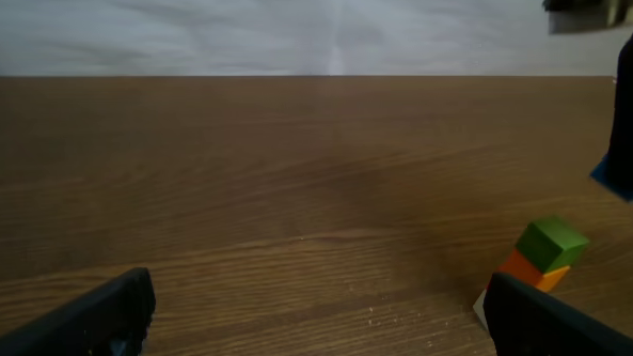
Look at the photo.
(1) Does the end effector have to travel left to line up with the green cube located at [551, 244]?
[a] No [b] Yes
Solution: a
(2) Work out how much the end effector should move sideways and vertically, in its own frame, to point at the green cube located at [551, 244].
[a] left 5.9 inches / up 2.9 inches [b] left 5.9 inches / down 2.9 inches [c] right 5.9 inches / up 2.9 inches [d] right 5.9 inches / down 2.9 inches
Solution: d
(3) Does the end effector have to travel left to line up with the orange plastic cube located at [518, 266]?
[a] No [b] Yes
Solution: a
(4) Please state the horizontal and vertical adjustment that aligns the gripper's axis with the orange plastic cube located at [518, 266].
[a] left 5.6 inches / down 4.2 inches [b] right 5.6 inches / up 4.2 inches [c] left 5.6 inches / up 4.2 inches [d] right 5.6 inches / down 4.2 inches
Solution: d
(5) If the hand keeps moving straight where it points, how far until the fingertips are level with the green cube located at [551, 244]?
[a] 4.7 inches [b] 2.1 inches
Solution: a
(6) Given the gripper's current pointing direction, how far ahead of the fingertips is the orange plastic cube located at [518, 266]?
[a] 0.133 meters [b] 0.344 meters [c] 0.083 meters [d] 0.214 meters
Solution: a
